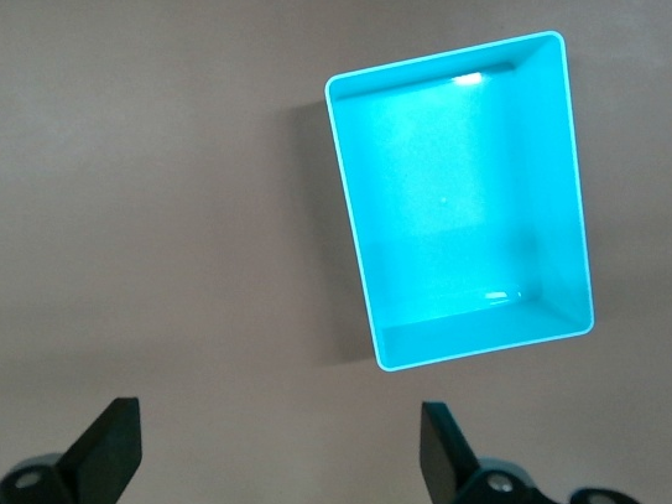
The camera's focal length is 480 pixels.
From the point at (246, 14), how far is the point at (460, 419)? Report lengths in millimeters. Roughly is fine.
Around 580mm
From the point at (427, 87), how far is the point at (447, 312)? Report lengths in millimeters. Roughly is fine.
Around 278mm
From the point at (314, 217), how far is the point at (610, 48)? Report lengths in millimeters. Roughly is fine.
Around 401mm
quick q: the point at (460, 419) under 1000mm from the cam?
Yes
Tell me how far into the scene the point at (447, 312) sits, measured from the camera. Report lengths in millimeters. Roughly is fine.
Around 617mm
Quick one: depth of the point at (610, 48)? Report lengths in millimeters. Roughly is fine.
Around 564mm
